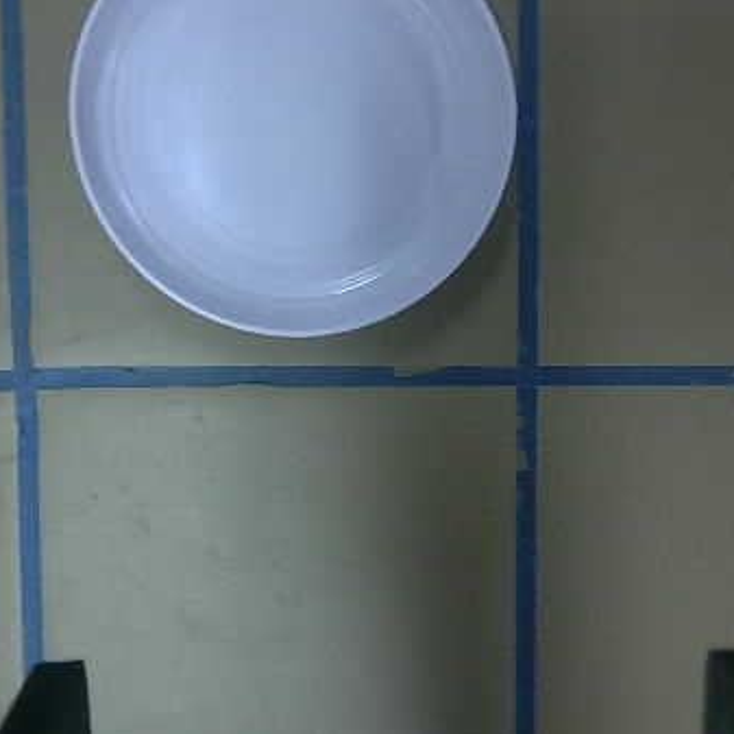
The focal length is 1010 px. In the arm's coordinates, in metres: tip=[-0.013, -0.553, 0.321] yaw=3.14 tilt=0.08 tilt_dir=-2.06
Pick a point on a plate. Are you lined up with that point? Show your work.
Plate: at (292, 114)
Where the gripper would land: (319, 405)
Error right in the image: about -0.009 m
Error up in the image: about 0.140 m
Image right, in the arm's axes = (cos(yaw), sin(yaw)) = (cos(3.14), sin(3.14)) = (-1.000, 0.002)
Image up, in the arm's axes = (-sin(yaw), cos(yaw)) = (-0.002, -1.000)
Move = error right * image right + error up * image up = -0.009 * (-1.000, 0.002) + 0.140 * (-0.002, -1.000) = (0.009, -0.140) m
Target = tip + move = (-0.013, -0.553) + (0.009, -0.140) = (-0.004, -0.693) m
Length of the move = sqrt(0.009^2 + (-0.140)^2) = 0.140 m
Lined up (within 0.02 m)? 0.140 >= 0.02, so no
